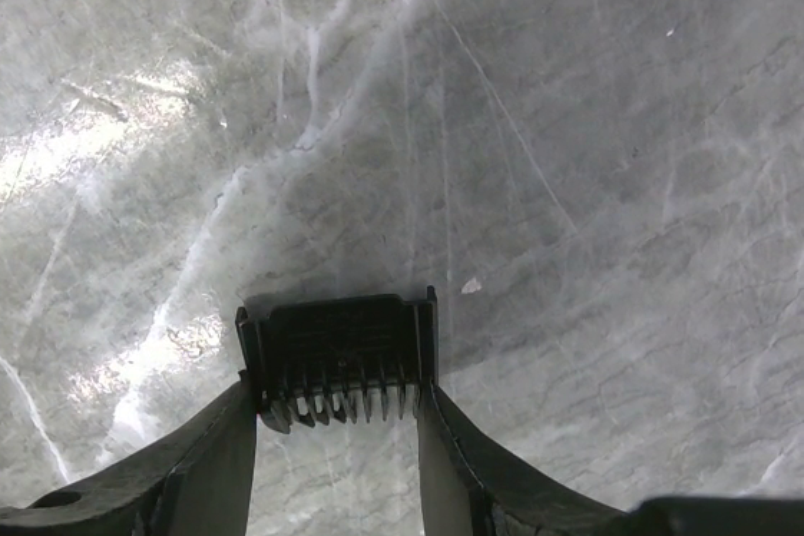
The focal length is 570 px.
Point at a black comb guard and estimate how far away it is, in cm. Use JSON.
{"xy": [321, 357], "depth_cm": 14.5}
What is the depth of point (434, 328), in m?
0.145
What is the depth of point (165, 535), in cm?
7.7
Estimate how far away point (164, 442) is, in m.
0.101
